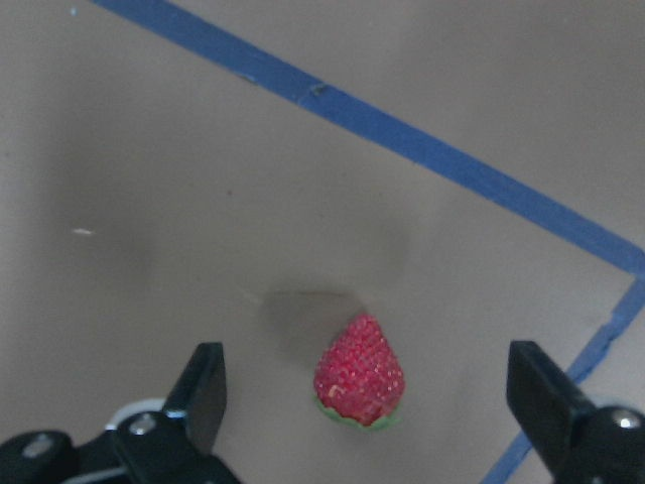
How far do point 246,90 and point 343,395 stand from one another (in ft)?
0.340

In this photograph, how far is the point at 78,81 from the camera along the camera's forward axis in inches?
5.58

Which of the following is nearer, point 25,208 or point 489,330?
point 25,208

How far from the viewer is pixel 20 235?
0.156 m

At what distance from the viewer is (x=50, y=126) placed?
146mm

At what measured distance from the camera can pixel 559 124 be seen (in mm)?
153

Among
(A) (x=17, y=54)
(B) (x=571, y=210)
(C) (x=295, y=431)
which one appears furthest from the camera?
(C) (x=295, y=431)

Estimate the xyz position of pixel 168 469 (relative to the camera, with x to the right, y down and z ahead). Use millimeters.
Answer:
(-28, 39, 80)

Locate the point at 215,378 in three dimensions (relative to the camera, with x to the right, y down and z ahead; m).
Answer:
(-0.033, 0.039, 0.133)

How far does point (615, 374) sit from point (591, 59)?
121mm

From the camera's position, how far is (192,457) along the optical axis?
8.3 cm

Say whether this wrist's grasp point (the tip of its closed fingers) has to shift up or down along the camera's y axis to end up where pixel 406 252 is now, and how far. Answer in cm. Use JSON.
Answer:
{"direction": "up", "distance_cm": 3.4}

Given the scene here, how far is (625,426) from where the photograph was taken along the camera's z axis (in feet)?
0.313

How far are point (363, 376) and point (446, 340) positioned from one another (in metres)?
0.039

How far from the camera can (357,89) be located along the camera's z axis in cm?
14.7

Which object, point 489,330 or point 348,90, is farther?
point 489,330

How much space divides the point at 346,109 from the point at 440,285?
0.232ft

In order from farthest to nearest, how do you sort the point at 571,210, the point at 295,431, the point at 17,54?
the point at 295,431, the point at 571,210, the point at 17,54

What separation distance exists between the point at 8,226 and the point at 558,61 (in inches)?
7.29

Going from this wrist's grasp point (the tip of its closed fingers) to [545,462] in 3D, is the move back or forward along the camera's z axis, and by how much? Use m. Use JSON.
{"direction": "back", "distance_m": 0.041}

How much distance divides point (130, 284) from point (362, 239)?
82 millimetres

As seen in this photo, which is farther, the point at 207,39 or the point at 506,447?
the point at 506,447

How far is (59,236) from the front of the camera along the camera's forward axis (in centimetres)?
15.7

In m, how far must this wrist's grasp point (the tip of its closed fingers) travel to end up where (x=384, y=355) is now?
0.009

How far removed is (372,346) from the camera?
16.4cm

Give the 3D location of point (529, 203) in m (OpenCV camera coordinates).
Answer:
(0.068, -0.013, 0.161)

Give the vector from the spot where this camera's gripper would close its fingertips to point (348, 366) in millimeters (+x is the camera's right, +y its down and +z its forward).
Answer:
(-6, 4, 0)
